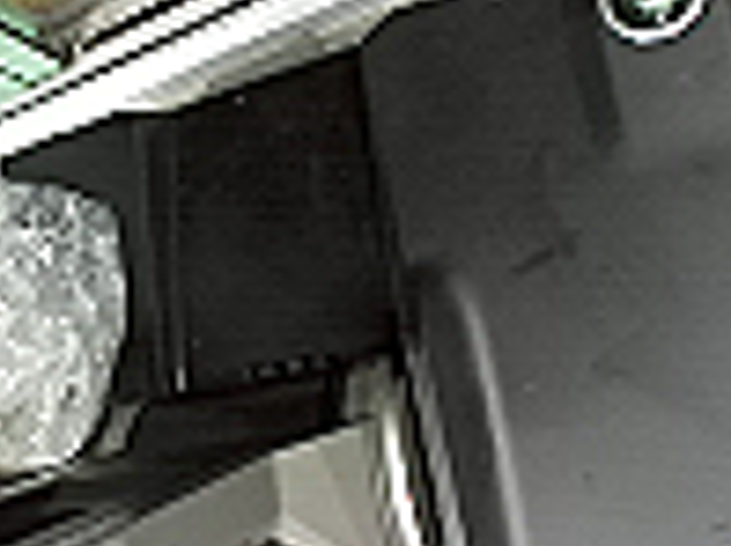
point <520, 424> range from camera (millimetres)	383
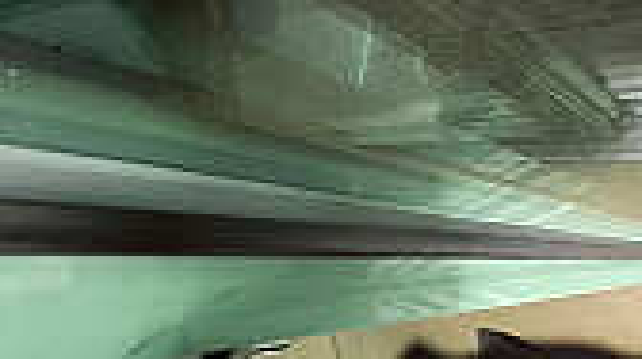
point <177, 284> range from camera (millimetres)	114
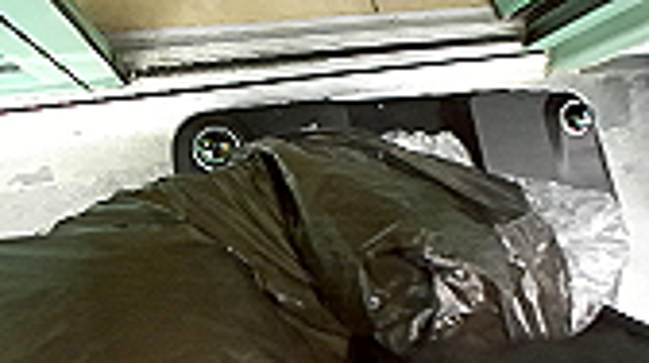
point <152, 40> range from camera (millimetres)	676
